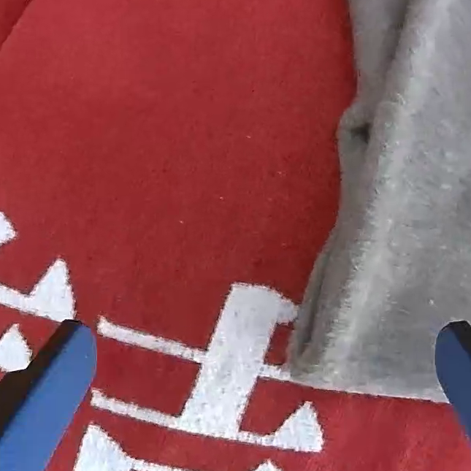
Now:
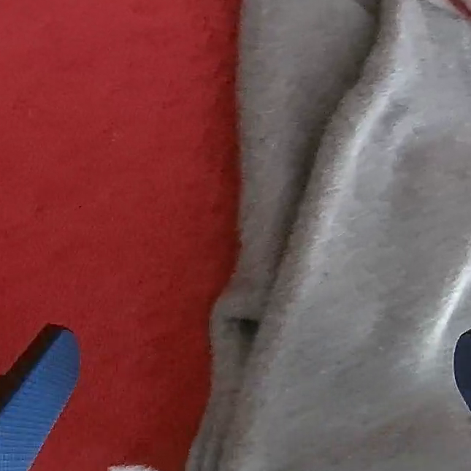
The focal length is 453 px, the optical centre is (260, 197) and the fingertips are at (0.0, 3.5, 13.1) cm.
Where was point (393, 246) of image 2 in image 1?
out of view
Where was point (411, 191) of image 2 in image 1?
out of view
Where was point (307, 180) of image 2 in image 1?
[403, 22]
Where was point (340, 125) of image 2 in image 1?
out of view
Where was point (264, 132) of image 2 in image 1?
out of view
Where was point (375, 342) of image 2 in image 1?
out of view
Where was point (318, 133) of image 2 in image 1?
out of view
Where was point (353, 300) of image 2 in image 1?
[468, 127]
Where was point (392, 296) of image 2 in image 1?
out of view
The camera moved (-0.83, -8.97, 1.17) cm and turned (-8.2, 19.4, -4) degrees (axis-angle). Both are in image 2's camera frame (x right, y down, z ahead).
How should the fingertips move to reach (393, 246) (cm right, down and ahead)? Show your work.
Same point in image 1: out of view, so can't triangulate
Estimated depth ~ 19.0 cm
Right of the camera ~ 5.8 cm
Down from the camera ~ 2.1 cm
From the fingertips = (right, down, depth) - fingertips = (5.8, 2.1, 19.0) - (0.0, 3.5, 13.1) = (5.8, -1.4, 5.9) cm
Between the fingers? no
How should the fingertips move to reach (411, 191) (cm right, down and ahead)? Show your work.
Same point in image 1: out of view, so can't triangulate
Estimated depth ~ 20.2 cm
Right of the camera ~ 7.0 cm
Down from the camera ~ -0.3 cm
From the fingertips = (right, down, depth) - fingertips = (7.0, -0.3, 20.2) - (0.0, 3.5, 13.1) = (7.0, -3.8, 7.1) cm
Between the fingers? no
